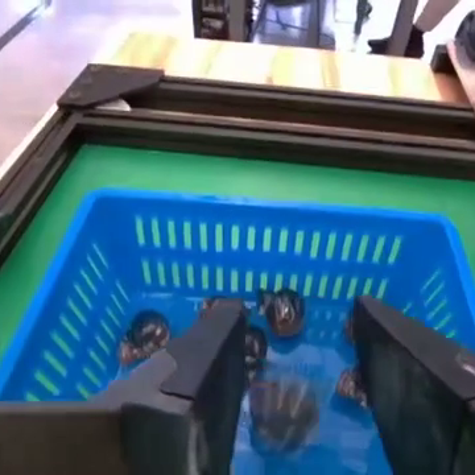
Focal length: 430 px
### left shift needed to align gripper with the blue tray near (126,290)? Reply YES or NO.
YES.

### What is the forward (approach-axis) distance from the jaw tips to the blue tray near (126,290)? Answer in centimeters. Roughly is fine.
9cm more.

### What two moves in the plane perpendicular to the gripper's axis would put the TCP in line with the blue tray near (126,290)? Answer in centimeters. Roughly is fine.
It's 7cm to the left and 4cm down in the gripper's frame.

